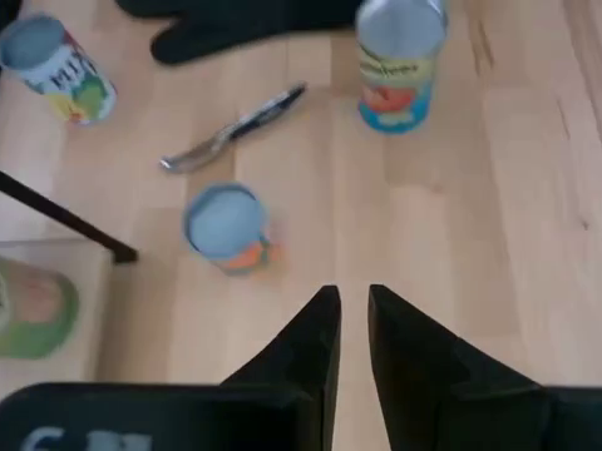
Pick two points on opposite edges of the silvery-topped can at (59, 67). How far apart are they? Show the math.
Real size ≈ 5.8 cm
Edge pixels: (36, 91), (81, 47)
Apparent size = √((81 − 36)² + (91 − 47)²) = 63 px
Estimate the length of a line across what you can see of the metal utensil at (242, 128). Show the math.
Real size ≈ 14.3 cm
Edge pixels: (167, 170), (297, 99)
Apparent size = √((297 − 167)² + (170 − 99)²) = 148 px
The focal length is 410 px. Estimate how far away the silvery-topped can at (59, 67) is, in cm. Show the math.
Depth = focal length × real size / apparent size = 410 × 5.8 / 63 = 37.7 cm
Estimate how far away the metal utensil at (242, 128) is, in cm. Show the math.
Depth = focal length × real size / apparent size = 410 × 14.3 / 148 = 39.6 cm
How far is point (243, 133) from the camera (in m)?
0.393
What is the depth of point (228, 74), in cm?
42.7
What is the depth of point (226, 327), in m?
0.336
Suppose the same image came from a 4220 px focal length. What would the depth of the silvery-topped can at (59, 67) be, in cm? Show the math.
Depth = focal length × real size / apparent size = 4220 × 5.8 / 63 = 388.5 cm
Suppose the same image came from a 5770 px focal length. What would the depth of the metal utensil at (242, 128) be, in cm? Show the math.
Depth = focal length × real size / apparent size = 5770 × 14.3 / 148 = 557.5 cm
